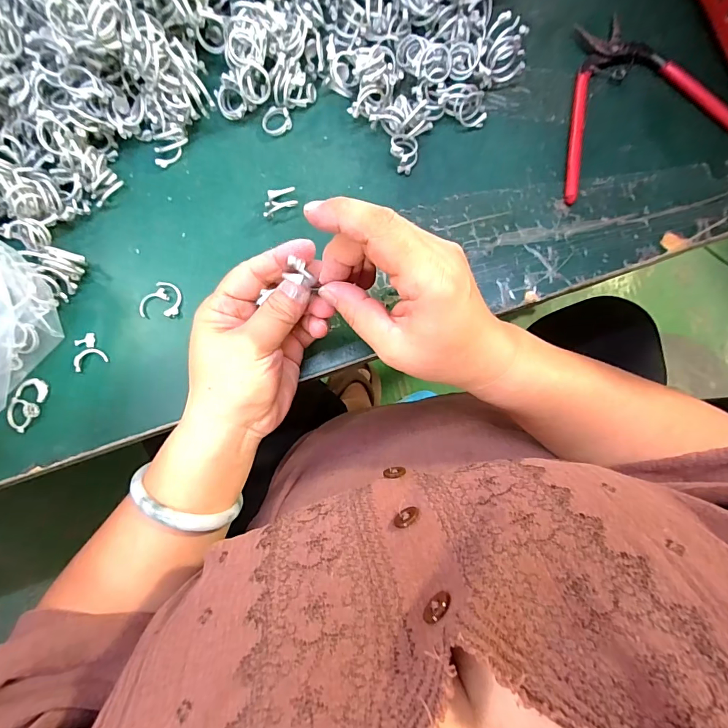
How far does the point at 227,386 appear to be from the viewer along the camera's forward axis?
0.741ft

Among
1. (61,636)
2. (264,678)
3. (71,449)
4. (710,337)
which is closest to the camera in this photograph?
(264,678)

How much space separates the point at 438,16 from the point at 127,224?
0.921 ft

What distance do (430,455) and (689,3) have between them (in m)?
0.394

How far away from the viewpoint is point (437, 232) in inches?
12.08

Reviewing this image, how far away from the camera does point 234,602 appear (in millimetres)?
161

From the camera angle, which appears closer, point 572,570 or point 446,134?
point 572,570

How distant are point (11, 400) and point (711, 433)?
465mm

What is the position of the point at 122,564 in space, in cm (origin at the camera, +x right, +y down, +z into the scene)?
(-14.0, 11.7, 22.7)

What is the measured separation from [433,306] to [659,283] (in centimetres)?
108.7

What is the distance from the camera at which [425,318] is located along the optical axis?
19.7 centimetres

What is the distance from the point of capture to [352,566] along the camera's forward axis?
0.162m

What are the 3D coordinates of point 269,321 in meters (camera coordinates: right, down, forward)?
(-0.053, -0.023, 0.229)

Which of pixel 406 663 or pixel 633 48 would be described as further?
pixel 633 48

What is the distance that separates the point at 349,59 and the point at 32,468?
15.04 inches

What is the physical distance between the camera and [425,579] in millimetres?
157

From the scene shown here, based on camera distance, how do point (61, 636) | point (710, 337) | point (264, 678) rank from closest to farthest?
point (264, 678) → point (61, 636) → point (710, 337)

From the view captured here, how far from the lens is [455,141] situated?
317 mm

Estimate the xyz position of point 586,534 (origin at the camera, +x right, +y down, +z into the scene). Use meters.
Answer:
(0.087, 0.067, 0.151)

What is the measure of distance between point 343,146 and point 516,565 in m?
0.309

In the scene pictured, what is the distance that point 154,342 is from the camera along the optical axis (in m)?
0.304

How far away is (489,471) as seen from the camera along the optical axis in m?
0.196

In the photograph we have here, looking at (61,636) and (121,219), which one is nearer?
(61,636)
